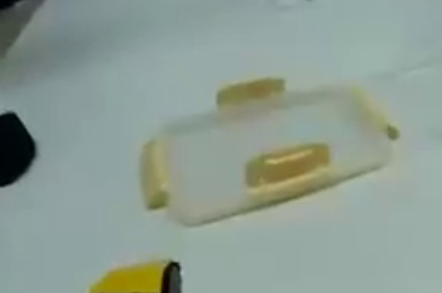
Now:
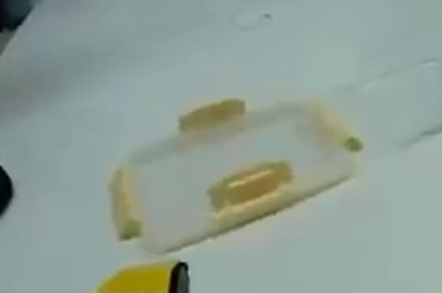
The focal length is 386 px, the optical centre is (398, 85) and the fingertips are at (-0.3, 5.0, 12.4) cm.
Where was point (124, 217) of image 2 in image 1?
[153, 187]
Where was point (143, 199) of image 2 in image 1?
[175, 170]
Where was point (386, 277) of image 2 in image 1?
[415, 266]
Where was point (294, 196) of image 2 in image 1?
[330, 178]
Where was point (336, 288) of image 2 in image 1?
[365, 274]
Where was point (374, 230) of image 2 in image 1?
[407, 219]
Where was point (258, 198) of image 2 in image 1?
[294, 177]
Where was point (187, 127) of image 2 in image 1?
[224, 101]
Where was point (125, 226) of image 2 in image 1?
[154, 197]
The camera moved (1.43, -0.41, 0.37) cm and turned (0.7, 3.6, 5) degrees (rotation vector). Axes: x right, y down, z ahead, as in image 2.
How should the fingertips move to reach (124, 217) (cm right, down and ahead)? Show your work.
Same point in image 1: (153, 187)
Lens distortion: too large to triangulate
Depth by eye: about 20.4 cm
Right of the camera: about -18.9 cm
Down from the camera: about 9.2 cm
From the fingertips = (right, down, depth) - fingertips = (-18.9, 9.2, 20.4) - (-0.3, 5.0, 12.4) = (-18.6, 4.2, 8.0) cm
If I closed now, would that point be between the fingertips? no
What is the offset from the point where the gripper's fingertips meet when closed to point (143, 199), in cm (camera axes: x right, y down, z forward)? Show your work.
Same point in image 1: (175, 170)
Lens distortion: too large to triangulate
Depth by eye: about 23.2 cm
Right of the camera: about -19.0 cm
Down from the camera: about 8.6 cm
From the fingertips = (right, down, depth) - fingertips = (-19.0, 8.6, 23.2) - (-0.3, 5.0, 12.4) = (-18.7, 3.6, 10.8) cm
If I closed now, would that point be between the fingertips? no
